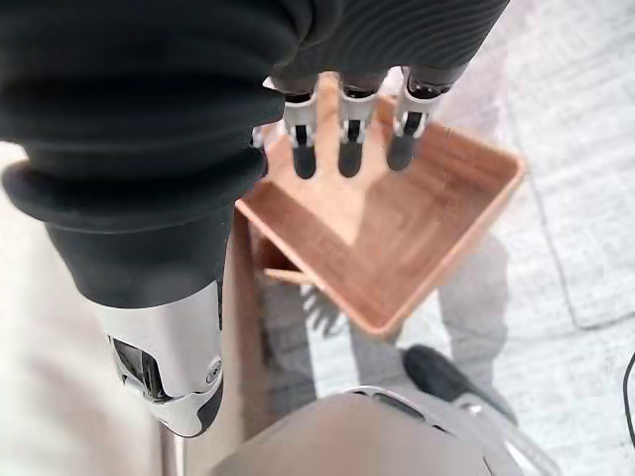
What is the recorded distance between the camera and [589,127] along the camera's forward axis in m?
0.565

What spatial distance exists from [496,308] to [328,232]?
31.5 cm

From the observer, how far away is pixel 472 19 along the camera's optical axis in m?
0.084

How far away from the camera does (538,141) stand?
1.935ft

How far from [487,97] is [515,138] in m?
0.109

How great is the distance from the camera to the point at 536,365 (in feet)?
1.646

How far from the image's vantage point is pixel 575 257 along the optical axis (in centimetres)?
52.2

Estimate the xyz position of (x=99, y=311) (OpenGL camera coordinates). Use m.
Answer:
(-0.043, -0.012, -0.066)

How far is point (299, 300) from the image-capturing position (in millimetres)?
664

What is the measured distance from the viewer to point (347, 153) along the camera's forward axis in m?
0.180

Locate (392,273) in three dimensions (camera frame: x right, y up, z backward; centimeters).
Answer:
(13.5, -3.1, -48.0)

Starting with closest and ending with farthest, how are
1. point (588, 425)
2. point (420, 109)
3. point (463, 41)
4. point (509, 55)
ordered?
point (463, 41) < point (420, 109) < point (588, 425) < point (509, 55)

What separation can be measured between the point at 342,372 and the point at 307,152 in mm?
512

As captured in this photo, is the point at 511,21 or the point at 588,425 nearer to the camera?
the point at 588,425

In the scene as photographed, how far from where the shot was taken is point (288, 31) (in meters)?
0.056

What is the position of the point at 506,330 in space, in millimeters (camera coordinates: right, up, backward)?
(338, -130, -528)

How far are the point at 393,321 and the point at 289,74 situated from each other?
296 millimetres

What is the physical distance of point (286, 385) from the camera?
2.057 ft

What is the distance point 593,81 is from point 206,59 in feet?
2.713

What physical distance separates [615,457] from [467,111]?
0.632 m

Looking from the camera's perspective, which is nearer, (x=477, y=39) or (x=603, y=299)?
(x=477, y=39)

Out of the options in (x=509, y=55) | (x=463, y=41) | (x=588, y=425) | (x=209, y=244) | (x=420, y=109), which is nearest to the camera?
(x=209, y=244)

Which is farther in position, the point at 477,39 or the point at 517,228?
the point at 517,228
